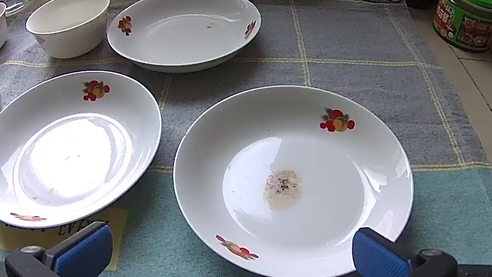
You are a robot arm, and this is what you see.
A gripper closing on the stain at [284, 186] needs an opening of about 29 mm.
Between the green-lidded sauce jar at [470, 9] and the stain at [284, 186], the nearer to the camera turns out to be the stain.
